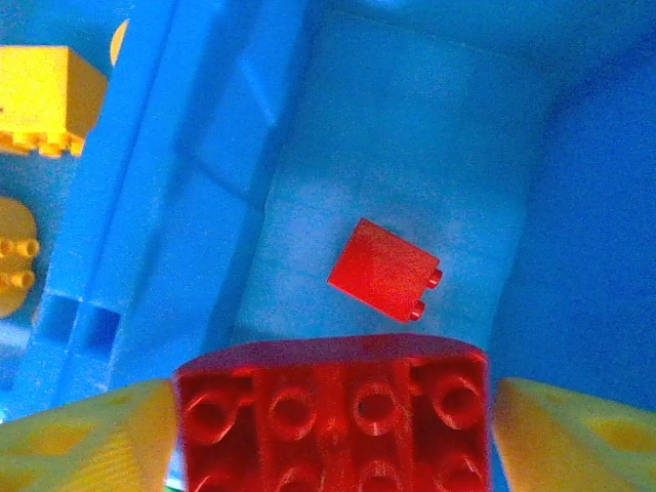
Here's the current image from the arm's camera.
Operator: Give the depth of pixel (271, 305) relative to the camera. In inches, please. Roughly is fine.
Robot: 8in
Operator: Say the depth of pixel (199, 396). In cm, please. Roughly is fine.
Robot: 8cm
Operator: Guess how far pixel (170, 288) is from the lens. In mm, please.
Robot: 116mm
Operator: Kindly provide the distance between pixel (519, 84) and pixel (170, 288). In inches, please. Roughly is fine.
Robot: 8in
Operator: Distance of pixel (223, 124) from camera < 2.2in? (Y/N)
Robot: N
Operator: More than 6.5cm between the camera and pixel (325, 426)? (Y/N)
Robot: Y
